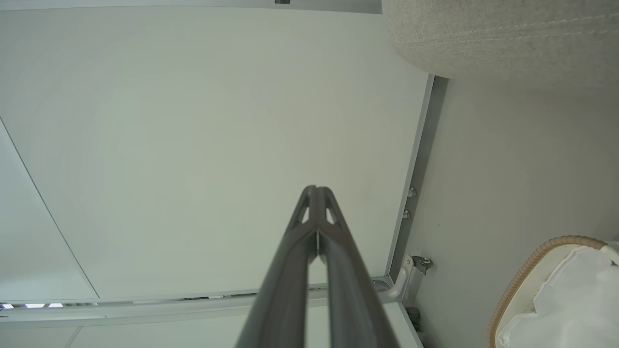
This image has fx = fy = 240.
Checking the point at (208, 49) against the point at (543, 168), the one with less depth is the point at (543, 168).
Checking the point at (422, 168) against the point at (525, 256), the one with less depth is the point at (525, 256).
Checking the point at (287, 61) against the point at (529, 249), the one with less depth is the point at (529, 249).
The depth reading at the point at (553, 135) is 0.419 meters.
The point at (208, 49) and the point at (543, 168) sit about 0.775 meters from each other.
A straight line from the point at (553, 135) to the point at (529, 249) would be 0.233 meters long.
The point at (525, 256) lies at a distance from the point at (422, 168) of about 0.414 meters.
